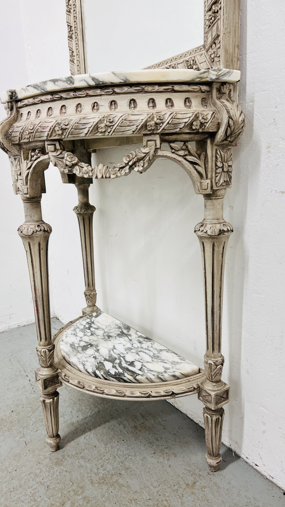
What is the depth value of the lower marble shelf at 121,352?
120 centimetres
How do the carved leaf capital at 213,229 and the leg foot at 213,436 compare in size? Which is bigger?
the leg foot
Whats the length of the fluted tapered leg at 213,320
62 centimetres
